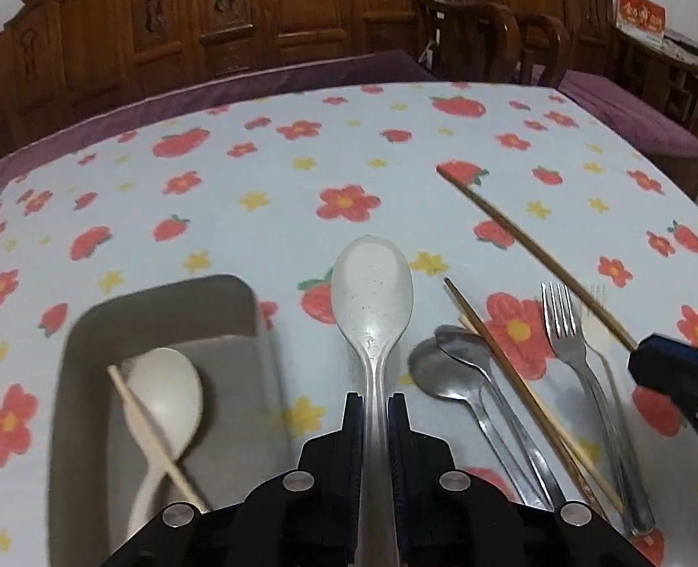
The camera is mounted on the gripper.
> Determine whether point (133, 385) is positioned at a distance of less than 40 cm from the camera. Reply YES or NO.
YES.
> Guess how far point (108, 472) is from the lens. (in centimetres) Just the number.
18.0
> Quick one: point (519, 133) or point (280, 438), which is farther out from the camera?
point (519, 133)
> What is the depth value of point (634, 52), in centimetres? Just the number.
95.3
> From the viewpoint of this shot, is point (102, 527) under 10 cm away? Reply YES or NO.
NO.
